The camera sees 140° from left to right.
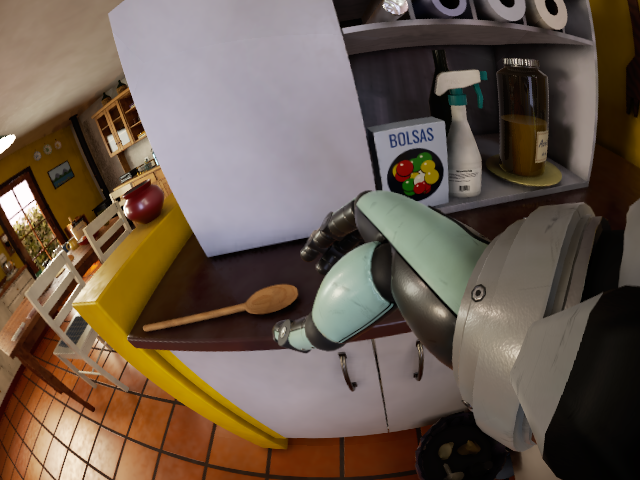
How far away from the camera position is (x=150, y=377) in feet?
1.616

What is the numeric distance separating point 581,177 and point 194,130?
82.7 cm

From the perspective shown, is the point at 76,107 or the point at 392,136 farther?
the point at 76,107

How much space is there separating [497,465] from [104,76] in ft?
15.618

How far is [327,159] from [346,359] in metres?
0.325

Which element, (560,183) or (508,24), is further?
(560,183)

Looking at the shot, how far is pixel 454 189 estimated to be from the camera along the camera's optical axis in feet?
1.448

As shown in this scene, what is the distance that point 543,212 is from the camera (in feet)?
0.142

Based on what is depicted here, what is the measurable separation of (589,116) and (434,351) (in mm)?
670

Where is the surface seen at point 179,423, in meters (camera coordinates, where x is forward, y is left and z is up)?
(1.041, 0.770, -1.005)

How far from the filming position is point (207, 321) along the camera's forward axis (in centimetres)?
37.3

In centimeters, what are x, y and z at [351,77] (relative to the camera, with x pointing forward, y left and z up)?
(32.4, -4.5, 23.3)

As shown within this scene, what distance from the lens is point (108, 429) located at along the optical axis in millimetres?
980

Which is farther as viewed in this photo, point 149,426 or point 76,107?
point 76,107

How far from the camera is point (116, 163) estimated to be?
3.522m

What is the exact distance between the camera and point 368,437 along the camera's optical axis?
2.837ft

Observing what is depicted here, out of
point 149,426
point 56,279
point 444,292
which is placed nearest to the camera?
point 444,292

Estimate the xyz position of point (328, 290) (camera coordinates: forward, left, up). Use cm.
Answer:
(10.0, -0.3, -2.0)

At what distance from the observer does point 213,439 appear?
958mm

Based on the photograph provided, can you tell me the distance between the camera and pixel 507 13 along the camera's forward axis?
8.31 inches

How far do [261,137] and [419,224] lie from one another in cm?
35.7

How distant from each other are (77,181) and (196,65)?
17.408 ft

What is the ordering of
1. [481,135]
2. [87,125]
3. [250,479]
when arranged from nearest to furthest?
[481,135]
[250,479]
[87,125]
